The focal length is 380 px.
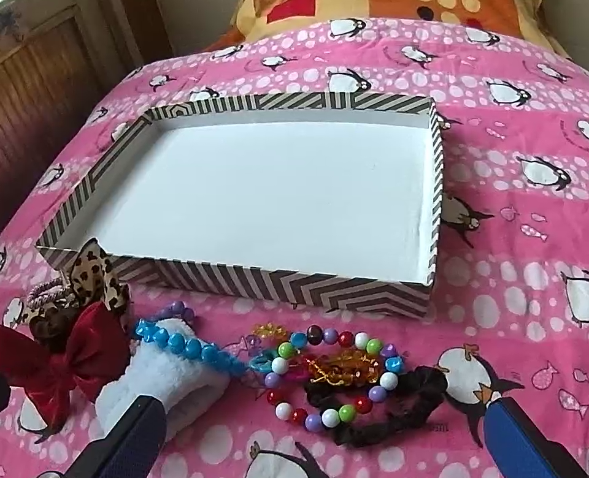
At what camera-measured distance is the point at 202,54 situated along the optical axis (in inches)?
22.36

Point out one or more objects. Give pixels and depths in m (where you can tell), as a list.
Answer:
- black scrunchie [396,410]: 0.188 m
- leopard bow [95,275]: 0.243 m
- white fluffy band [156,379]
- blue bead bracelet [181,345]
- red bow [64,355]
- multicoloured bead bracelet [334,379]

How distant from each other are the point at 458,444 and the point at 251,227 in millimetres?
215

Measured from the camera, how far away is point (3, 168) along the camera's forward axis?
1.756 ft

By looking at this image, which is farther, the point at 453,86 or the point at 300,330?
the point at 453,86

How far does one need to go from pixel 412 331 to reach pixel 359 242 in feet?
0.259

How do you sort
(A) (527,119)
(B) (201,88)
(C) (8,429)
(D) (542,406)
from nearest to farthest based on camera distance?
(D) (542,406)
(C) (8,429)
(A) (527,119)
(B) (201,88)

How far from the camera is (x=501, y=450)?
0.273ft

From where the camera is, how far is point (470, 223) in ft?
0.898

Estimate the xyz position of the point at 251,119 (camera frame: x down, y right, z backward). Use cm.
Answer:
(-13.3, -4.8, -40.2)

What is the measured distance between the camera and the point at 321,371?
205 millimetres

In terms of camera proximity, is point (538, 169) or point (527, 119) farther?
point (527, 119)

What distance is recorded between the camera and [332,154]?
350mm

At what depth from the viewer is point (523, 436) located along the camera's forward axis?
74mm

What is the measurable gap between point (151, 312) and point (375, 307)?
158 millimetres

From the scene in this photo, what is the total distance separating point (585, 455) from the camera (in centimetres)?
14.2

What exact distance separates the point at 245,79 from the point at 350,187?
26.5cm

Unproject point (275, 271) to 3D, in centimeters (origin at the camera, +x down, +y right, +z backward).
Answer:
(1.9, -1.1, -22.6)
